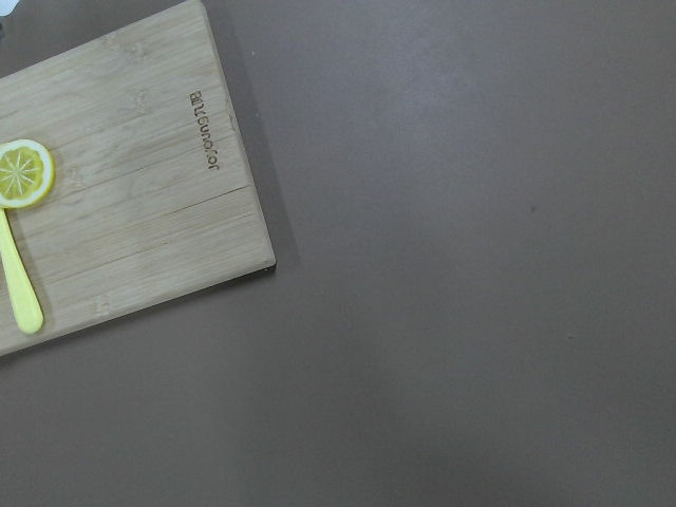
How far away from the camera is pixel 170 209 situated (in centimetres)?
39.4

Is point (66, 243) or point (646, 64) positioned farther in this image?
point (66, 243)

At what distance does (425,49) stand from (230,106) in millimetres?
165

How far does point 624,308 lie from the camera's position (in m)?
0.34

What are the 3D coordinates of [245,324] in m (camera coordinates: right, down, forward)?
(-0.074, 0.058, 0.388)

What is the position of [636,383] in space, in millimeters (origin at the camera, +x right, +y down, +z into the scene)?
(207, 92, 337)

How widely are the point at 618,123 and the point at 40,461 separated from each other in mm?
529

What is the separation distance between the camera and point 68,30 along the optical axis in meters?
0.45

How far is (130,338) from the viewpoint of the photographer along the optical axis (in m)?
0.40

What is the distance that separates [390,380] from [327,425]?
0.06m

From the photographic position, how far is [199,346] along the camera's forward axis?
392mm

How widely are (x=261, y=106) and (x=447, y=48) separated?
0.520 ft

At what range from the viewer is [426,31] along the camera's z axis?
15.53 inches

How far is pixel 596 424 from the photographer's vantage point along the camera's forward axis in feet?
1.11

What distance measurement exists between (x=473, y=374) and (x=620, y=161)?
0.19 m

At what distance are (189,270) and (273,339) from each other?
0.09 meters

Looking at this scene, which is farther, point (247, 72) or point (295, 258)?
point (247, 72)

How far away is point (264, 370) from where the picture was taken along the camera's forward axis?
38.1cm

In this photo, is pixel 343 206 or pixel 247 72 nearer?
pixel 343 206

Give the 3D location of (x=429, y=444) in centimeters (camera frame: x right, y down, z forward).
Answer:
(6.6, 14.0, 35.4)

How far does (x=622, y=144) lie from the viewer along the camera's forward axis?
1.173 feet
